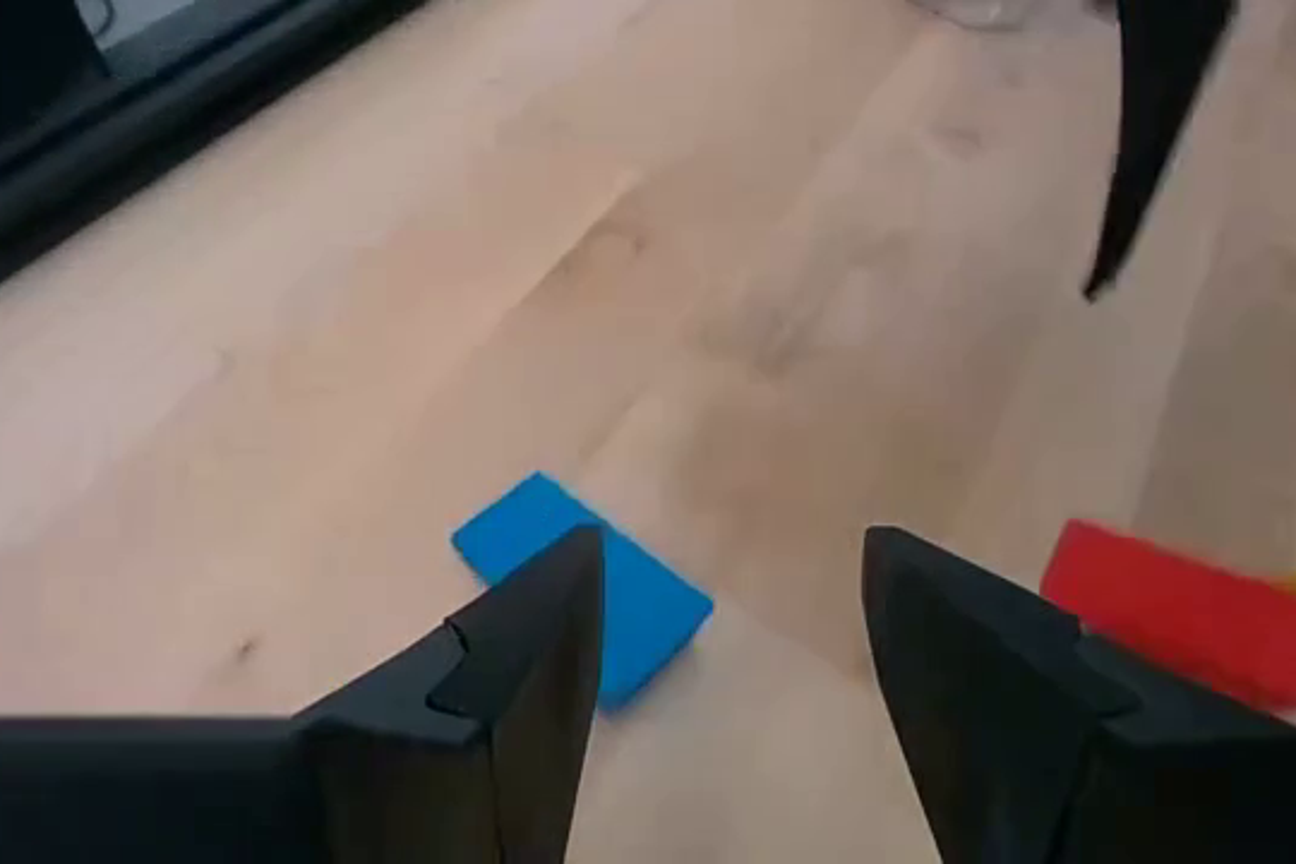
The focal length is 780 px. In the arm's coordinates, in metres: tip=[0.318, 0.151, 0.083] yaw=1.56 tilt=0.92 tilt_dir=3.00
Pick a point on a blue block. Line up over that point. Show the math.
Blue block: pixel (658, 610)
Going straight down, the gripper lands at: (643, 717)
Error right in the image ≈ 0.000 m
Error up in the image ≈ 0.017 m
Image right, in the arm's axes = (cos(yaw), sin(yaw)) = (cos(1.56), sin(1.56)) = (0.011, 1.000)
Image up, in the arm's axes = (-sin(yaw), cos(yaw)) = (-1.000, 0.011)
Move = error right × image right + error up × image up = 0.000 × (0.011, 1.000) + 0.017 × (-1.000, 0.011) = (-0.017, 0.000) m
Target = tip + move = (0.318, 0.151) + (-0.017, 0.000) = (0.301, 0.151) m
Distance to move = √((-0.017)² + 0.000²) = 0.017 m
Lined up before moving (within 0.02 m)? 0.017 < 0.02, so yes
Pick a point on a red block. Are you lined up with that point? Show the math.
Red block: pixel (1239, 634)
Going straight down, the gripper lands at: (643, 717)
Error right in the image ≈ 0.149 m
Error up in the image ≈ 0.021 m
Image right, in the arm's axes = (cos(yaw), sin(yaw)) = (cos(1.56), sin(1.56)) = (0.011, 1.000)
Image up, in the arm's axes = (-sin(yaw), cos(yaw)) = (-1.000, 0.011)
Move = error right × image right + error up × image up = 0.149 × (0.011, 1.000) + 0.021 × (-1.000, 0.011) = (-0.019, 0.149) m
Target = tip + move = (0.318, 0.151) + (-0.019, 0.149) = (0.299, 0.300) m
Distance to move = √((-0.019)² + 0.149²) = 0.150 m
Lined up (within 0.02 m)? 0.150 ≥ 0.02, so no
